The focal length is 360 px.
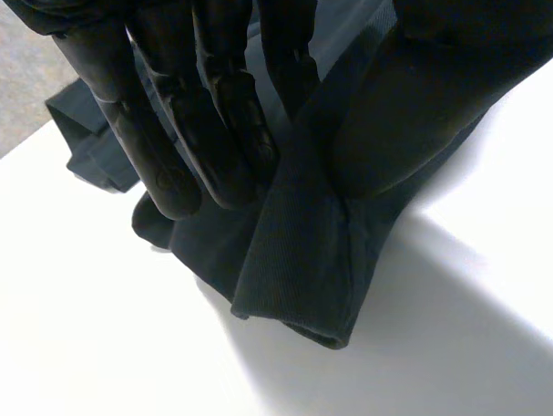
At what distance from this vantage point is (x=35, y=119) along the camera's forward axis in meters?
0.650

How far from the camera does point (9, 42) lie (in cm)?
58.9

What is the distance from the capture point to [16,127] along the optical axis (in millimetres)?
642

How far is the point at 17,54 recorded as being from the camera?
0.600m
